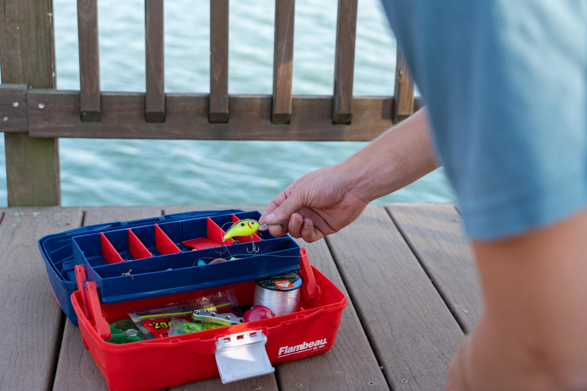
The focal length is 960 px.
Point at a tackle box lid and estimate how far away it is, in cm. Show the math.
Pixel: (165, 255)
Opposite edges: (46, 260), (299, 248)
Apparent span = √((299 - 46)² + (260 - 248)²) = 253 px
Real span ≈ 32.6 cm
Depth = focal length × real span / apparent span = 960 × 32.6 / 253 = 123.7 cm
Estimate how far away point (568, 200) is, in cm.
65.8
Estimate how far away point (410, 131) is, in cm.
111.5
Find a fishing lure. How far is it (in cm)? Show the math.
Pixel: (245, 231)
Opposite edges: (222, 238), (278, 224)
Apparent span = √((278 - 222)² + (238 - 224)²) = 58 px
Real span ≈ 7.6 cm
Depth = focal length × real span / apparent span = 960 × 7.6 / 58 = 125.8 cm
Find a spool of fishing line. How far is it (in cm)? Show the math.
Pixel: (279, 293)
Opposite edges: (254, 297), (299, 290)
Apparent span = √((299 - 254)² + (297 - 290)²) = 46 px
Real span ≈ 5.6 cm
Depth = focal length × real span / apparent span = 960 × 5.6 / 46 = 116.9 cm
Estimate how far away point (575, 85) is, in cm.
66.2
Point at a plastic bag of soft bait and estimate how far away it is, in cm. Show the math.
Pixel: (181, 310)
Opposite edges: (136, 324), (236, 296)
Apparent span = √((236 - 136)² + (324 - 296)²) = 104 px
Real span ≈ 12.9 cm
Depth = focal length × real span / apparent span = 960 × 12.9 / 104 = 119.1 cm
